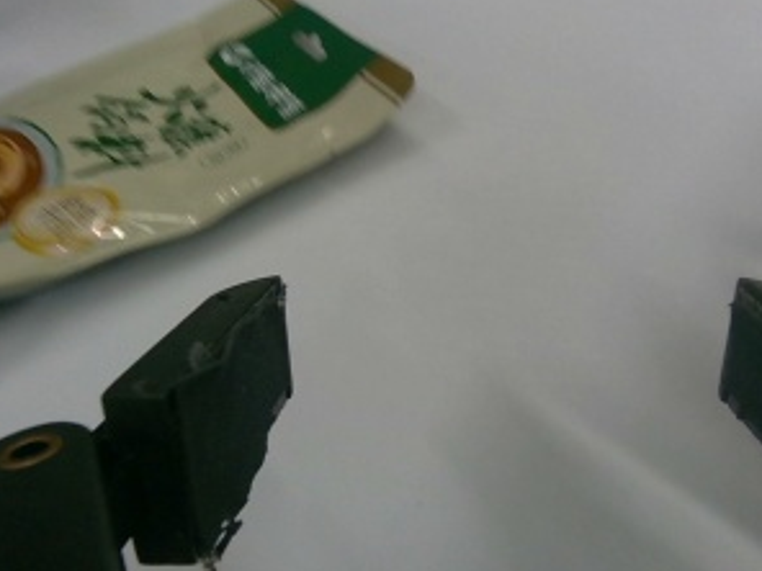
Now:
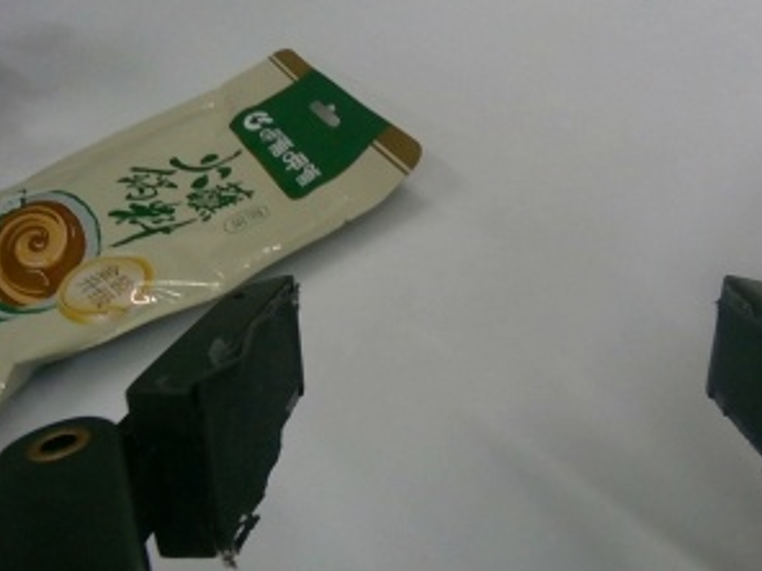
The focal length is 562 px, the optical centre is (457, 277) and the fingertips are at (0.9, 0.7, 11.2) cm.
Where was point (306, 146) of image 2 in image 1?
[289, 79]
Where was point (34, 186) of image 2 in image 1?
out of view
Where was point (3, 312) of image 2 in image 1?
out of view
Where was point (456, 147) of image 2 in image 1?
[451, 81]
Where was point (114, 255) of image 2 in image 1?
[77, 186]
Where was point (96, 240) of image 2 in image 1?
[57, 169]
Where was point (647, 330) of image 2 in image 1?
[653, 285]
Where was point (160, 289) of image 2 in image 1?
[129, 221]
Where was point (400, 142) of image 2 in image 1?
[390, 71]
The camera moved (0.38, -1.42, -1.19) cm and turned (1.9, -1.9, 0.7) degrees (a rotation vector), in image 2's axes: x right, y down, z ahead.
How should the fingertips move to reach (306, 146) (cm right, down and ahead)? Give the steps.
In image 1: (289, 79)
Lens distortion: small
Without the rotation = (289, 79) rotated by (-1.9, 1.9, -0.7) degrees = (309, 103)
Shift in y = 103 - 146 = -43 px
Pixels from centre = 103 - 277 = -174 px
Depth = (focal length · move down - pixels from centre · move ahead) / shift = (562 · (-1.42) - (-174) · (-1.19)) / (-43) = (-798.04 - 207.06) / (-43) = -1005.1 / (-43) = 23.4 cm
Right of the camera = (x - centre x) · depth / focal length = (306 - 457) · 23.4 / 562 = -6.3 cm
Down from the camera = (y - centre y) · depth / focal length = (146 - 277) · 23.4 / 562 = -5.5 cm
Offset = (right, down, depth) - fingertips = (-6.3, -5.5, 23.4) - (0.9, 0.7, 11.2) = (-7.2, -6.2, 12.2) cm
Between the fingers? no
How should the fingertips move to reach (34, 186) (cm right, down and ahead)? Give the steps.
In image 1: out of view, so can't triangulate
Depth by eye ≈ 23.2 cm
Right of the camera ≈ -17.7 cm
Down from the camera ≈ -3.8 cm
Offset = (right, down, depth) - fingertips = (-17.7, -3.8, 23.2) - (0.9, 0.7, 11.2) = (-18.6, -4.5, 12.0) cm
Between the fingers? no
